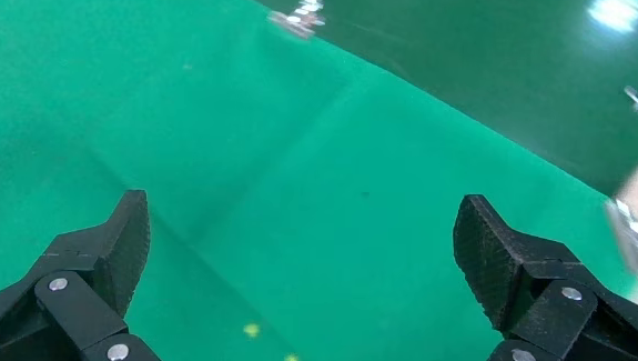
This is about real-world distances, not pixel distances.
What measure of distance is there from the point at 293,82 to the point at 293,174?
0.143 metres

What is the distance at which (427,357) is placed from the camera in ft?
1.646

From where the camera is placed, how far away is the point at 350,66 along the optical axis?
66.5 centimetres

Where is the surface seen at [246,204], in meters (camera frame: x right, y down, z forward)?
(-0.095, 0.032, 0.621)

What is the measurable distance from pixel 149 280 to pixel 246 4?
1.483 ft

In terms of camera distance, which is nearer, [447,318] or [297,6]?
[447,318]

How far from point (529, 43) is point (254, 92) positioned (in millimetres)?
361

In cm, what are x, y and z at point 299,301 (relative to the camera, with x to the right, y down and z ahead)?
(-2.4, 13.9, 55.7)

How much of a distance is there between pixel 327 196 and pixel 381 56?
21.0 cm

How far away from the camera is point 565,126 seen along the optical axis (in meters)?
0.565

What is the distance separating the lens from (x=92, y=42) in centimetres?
83.2

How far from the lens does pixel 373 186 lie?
58.9 cm

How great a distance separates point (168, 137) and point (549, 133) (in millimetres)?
501

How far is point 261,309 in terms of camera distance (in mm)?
564

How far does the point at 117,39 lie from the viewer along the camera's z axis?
32.19 inches

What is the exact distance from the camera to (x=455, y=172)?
22.45 inches

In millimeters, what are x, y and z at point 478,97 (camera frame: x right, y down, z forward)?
(191, -101, 605)

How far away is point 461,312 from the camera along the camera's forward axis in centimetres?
51.1

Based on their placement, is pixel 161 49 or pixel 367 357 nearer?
pixel 367 357

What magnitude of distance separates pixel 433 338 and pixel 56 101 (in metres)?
0.707

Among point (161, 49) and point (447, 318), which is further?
point (161, 49)
